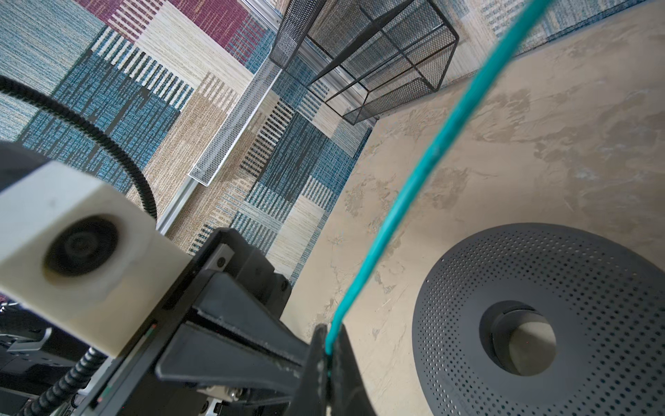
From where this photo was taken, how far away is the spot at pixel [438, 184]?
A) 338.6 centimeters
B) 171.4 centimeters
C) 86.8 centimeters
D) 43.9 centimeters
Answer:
D) 43.9 centimeters
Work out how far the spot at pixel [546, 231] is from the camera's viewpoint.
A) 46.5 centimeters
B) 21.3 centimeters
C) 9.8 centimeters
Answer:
B) 21.3 centimeters
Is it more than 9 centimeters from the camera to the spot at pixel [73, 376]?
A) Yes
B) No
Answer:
A) Yes
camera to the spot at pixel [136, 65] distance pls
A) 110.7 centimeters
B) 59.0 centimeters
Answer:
B) 59.0 centimeters
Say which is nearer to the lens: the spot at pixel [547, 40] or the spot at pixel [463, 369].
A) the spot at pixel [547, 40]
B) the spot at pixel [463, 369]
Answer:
B) the spot at pixel [463, 369]
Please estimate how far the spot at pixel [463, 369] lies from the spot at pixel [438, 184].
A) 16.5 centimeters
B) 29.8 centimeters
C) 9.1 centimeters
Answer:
B) 29.8 centimeters
